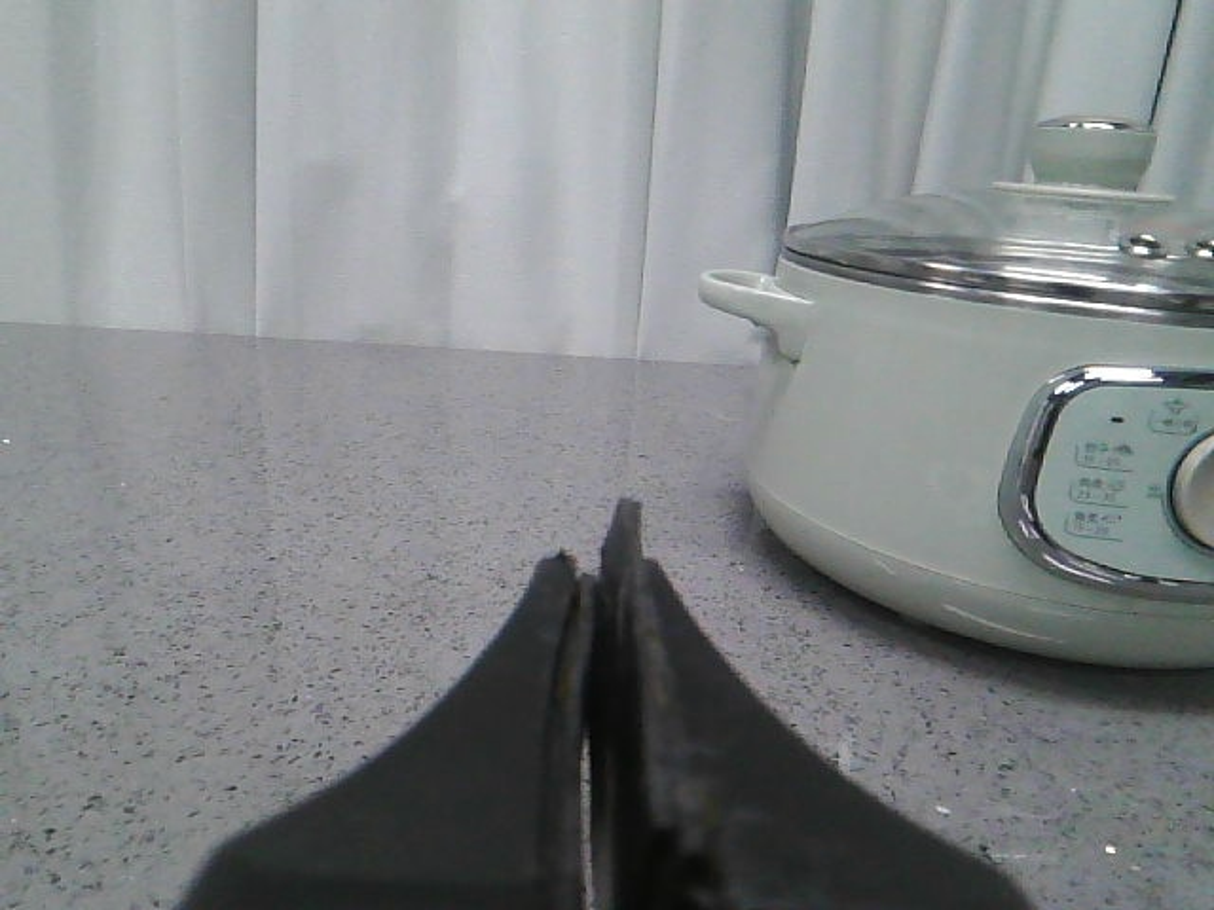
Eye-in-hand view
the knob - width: 25 mm
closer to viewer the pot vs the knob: the pot
